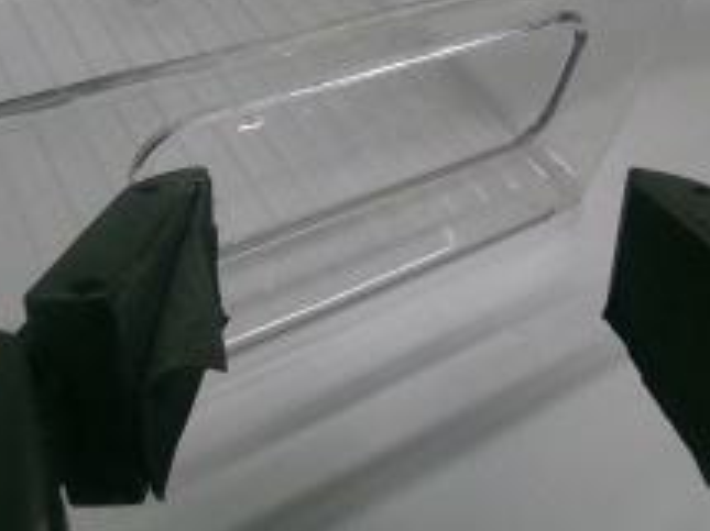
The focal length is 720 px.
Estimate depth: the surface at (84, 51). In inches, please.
About 8.3 in.
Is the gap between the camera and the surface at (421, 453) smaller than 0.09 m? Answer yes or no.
No.
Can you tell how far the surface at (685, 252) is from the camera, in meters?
About 0.087 m.
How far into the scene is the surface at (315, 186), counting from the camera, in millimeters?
About 188 mm.
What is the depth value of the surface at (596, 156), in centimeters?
About 18.4 cm.
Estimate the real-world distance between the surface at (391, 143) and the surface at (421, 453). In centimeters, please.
About 9.0 cm.
